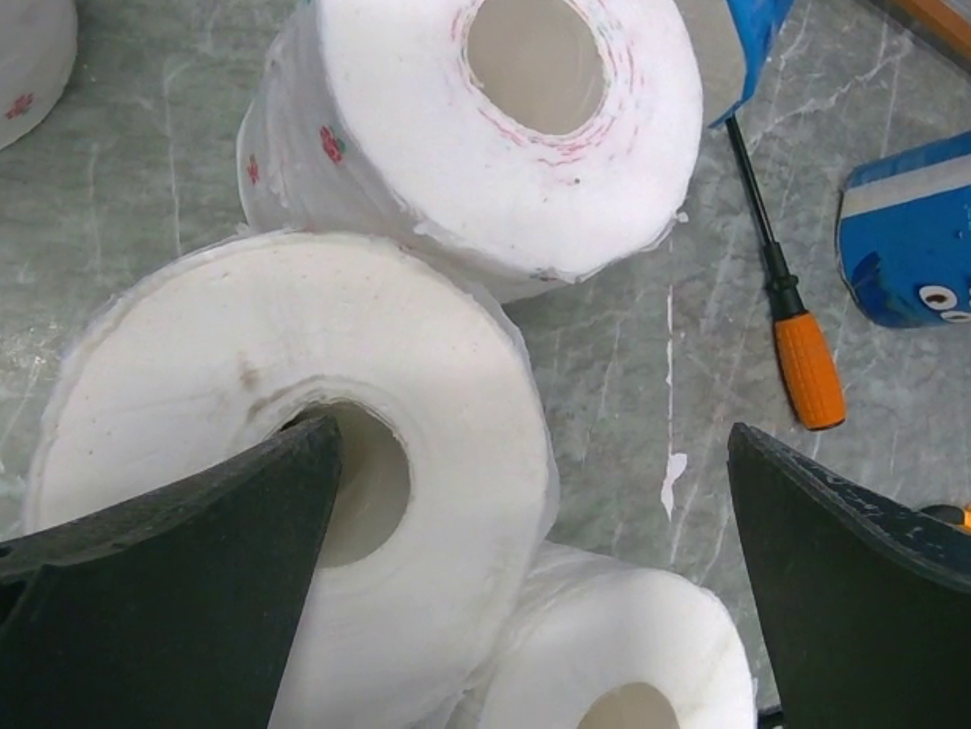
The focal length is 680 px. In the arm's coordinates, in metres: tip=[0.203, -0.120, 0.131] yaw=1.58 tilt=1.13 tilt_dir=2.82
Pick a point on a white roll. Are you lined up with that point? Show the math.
White roll: pixel (209, 368)
Going straight down, the gripper lands at: (484, 436)
Offset right in the image ≈ -0.062 m
Offset up in the image ≈ 0.013 m
Image right, in the arm's axes = (cos(yaw), sin(yaw)) = (cos(1.58), sin(1.58)) = (-0.009, 1.000)
Image up, in the arm's axes = (-sin(yaw), cos(yaw)) = (-1.000, -0.009)
Move = offset right · image right + offset up · image up = -0.062 · (-0.009, 1.000) + 0.013 · (-1.000, -0.009) = (-0.012, -0.062) m
Goal = tip + move = (0.203, -0.120) + (-0.012, -0.062) = (0.191, -0.182) m
Distance to move = √((-0.012)² + (-0.062)²) = 0.063 m
Lined up (within 0.02 m)? 0.063 ≥ 0.02, so no
